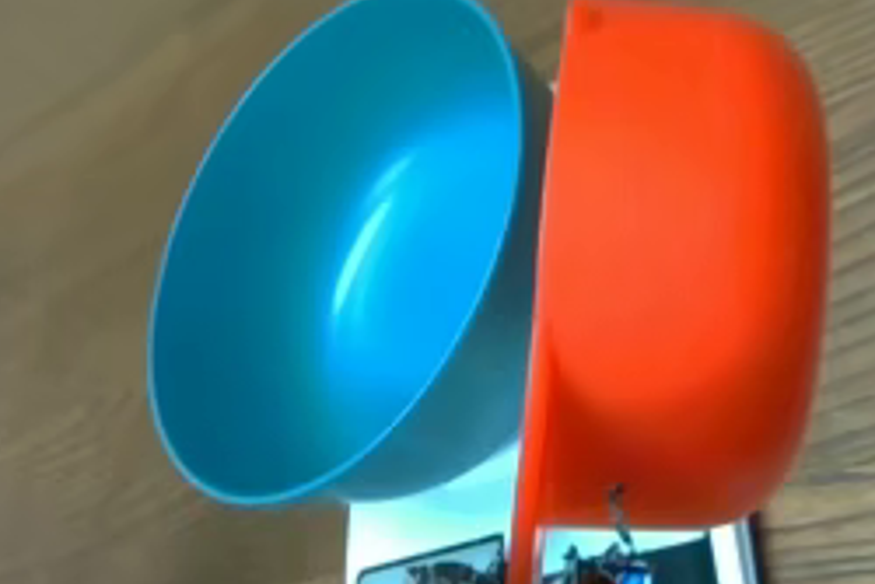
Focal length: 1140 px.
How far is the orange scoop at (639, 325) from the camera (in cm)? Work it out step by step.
Real size ≈ 2.4 cm
Edge pixels: (535, 315), (817, 342)
Size in the image = √((817 - 535)² + (342 - 315)²) = 283 px
Distance = focal length × real size / size in the image = 1140 × 2.4 / 283 = 9.7 cm
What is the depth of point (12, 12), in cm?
72.0
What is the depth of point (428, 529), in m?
0.377
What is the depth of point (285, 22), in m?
0.635
